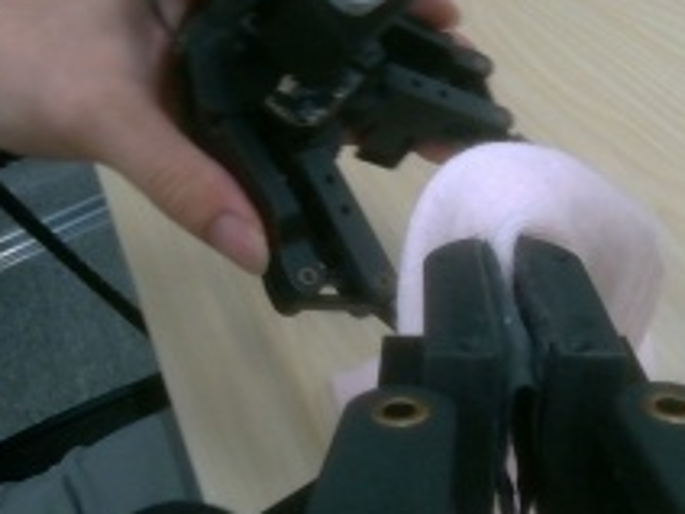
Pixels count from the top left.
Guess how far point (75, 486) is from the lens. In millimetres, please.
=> about 344 mm
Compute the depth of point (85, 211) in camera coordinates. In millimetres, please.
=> about 1270 mm
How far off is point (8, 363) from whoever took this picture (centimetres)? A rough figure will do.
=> about 113 cm
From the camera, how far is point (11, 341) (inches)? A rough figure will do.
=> about 45 in
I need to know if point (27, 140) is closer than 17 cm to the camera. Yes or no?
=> no
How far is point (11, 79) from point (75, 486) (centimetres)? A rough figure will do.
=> about 21 cm
